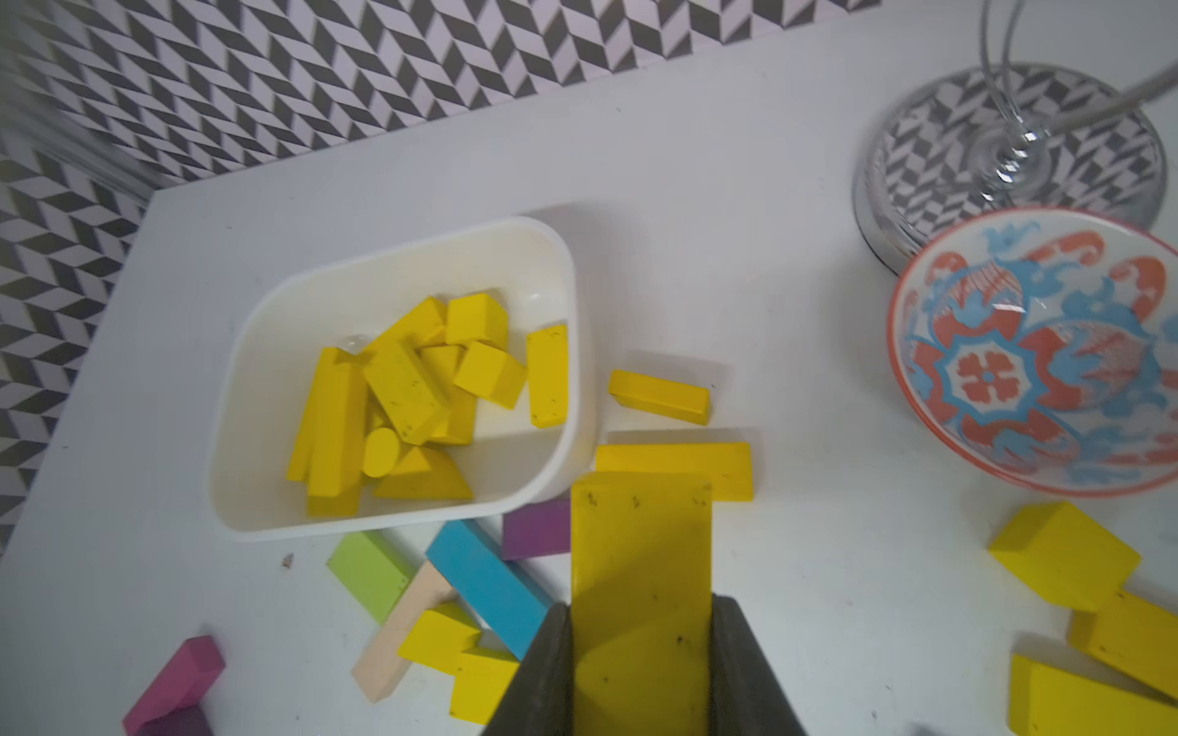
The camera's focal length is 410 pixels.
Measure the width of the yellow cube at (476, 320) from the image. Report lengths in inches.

1.6 in.

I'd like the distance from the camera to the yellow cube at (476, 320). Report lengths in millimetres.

278 mm.

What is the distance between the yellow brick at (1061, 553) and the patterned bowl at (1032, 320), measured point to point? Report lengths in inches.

4.3 in.

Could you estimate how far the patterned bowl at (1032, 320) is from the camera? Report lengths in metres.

0.215 m.

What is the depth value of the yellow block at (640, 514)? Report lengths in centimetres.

8.5 cm.

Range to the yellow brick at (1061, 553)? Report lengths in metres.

0.175 m.

